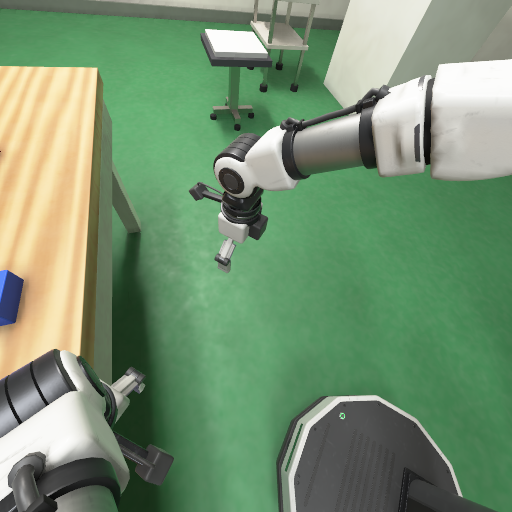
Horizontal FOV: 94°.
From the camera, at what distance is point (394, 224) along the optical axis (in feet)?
5.472

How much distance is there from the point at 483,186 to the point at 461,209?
0.471 meters

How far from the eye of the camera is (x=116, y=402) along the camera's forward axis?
0.833ft

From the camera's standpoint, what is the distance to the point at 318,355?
1146 millimetres

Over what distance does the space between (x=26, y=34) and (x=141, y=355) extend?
3.501 metres

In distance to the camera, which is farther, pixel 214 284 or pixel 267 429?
pixel 214 284

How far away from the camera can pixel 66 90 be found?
0.728 metres

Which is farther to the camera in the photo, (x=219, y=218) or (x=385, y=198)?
(x=385, y=198)

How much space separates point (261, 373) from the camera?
42.28 inches

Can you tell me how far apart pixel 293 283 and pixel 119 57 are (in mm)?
2882

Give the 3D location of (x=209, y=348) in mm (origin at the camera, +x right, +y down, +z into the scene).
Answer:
(-216, 429, 1100)

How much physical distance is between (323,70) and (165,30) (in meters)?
1.974

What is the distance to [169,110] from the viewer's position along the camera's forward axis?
6.668 ft

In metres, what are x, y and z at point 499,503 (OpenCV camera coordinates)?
(0.966, 0.982, 0.942)

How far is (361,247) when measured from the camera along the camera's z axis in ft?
4.999

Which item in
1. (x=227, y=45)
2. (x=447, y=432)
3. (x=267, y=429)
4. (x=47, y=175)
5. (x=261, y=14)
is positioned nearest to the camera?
(x=47, y=175)

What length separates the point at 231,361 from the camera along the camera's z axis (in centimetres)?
108.4

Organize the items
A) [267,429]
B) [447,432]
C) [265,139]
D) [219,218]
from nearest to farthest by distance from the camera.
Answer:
[265,139], [219,218], [267,429], [447,432]

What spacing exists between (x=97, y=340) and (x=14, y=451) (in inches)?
15.56

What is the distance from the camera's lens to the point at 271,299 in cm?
126.3

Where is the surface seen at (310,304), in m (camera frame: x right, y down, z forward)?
(0.293, 0.261, 1.277)

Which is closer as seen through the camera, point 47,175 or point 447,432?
point 47,175

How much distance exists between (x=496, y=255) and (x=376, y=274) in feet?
3.160
